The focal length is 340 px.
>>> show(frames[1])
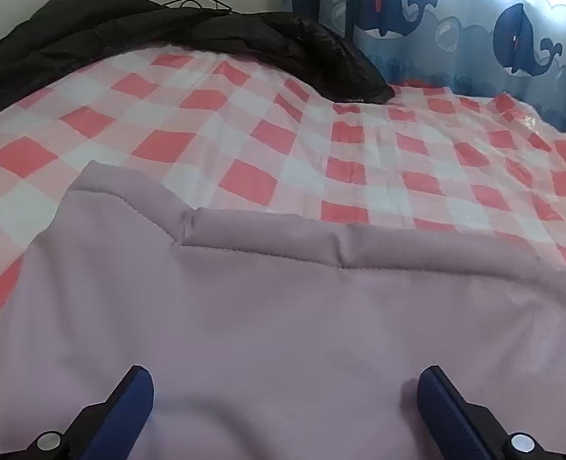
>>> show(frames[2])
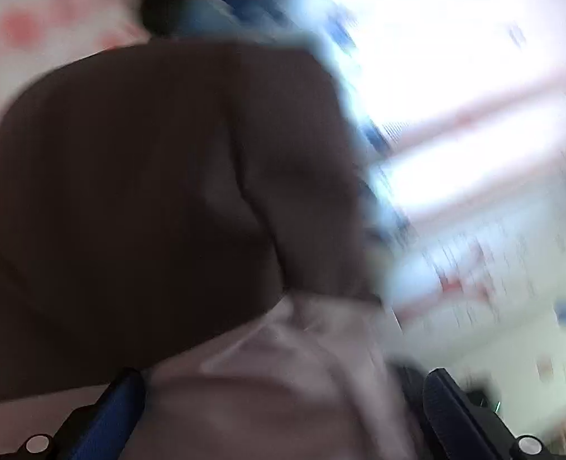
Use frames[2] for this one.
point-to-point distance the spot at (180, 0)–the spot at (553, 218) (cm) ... 228
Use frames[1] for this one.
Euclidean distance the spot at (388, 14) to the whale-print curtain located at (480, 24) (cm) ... 25
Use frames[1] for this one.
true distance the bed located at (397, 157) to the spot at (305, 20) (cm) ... 37
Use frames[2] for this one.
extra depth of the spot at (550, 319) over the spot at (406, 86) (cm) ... 45
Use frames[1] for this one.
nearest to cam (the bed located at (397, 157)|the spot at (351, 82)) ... bed located at (397, 157)
